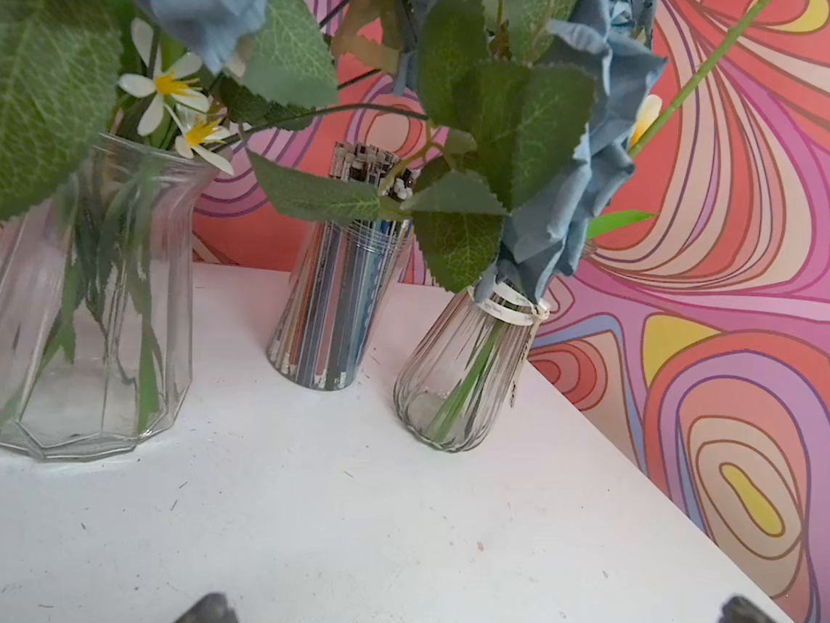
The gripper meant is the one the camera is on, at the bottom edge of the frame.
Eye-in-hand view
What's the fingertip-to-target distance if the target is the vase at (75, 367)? approx. 27.1 centimetres
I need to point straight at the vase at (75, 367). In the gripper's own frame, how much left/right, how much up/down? left by 21.1 centimetres; down by 3.9 centimetres
